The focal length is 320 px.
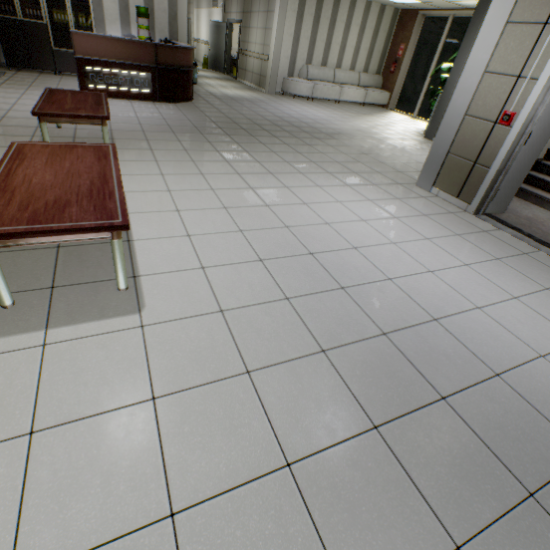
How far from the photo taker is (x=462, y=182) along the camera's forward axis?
441 cm

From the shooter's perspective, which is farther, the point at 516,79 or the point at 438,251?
the point at 516,79

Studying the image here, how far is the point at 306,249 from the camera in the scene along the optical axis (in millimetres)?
2958

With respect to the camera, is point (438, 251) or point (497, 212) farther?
point (497, 212)

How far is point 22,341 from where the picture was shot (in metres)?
1.72

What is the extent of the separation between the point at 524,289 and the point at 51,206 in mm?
3834

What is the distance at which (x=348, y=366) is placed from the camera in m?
1.95

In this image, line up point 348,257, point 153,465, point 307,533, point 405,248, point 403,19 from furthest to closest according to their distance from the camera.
point 403,19 → point 405,248 → point 348,257 → point 153,465 → point 307,533

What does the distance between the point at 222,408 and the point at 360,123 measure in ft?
31.2

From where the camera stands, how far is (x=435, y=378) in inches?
78.5

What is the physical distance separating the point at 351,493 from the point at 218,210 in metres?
2.65

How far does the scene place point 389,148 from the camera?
272 inches

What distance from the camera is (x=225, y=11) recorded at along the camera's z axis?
1392 centimetres

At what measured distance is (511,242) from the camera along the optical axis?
3.81 metres

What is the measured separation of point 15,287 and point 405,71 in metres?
14.5

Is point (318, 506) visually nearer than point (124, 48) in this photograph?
Yes

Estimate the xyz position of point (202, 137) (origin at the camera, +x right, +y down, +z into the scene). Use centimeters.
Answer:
(-127, -242, 544)

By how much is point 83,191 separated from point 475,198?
4.55 meters

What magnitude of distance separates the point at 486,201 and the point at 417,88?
32.6 ft

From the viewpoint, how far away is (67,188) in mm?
2058

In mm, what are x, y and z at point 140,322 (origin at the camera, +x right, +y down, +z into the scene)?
(-827, 286, 1958)

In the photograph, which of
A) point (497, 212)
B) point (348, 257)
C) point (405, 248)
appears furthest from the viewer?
point (497, 212)

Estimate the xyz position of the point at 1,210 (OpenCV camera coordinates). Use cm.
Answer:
(-154, -37, 173)
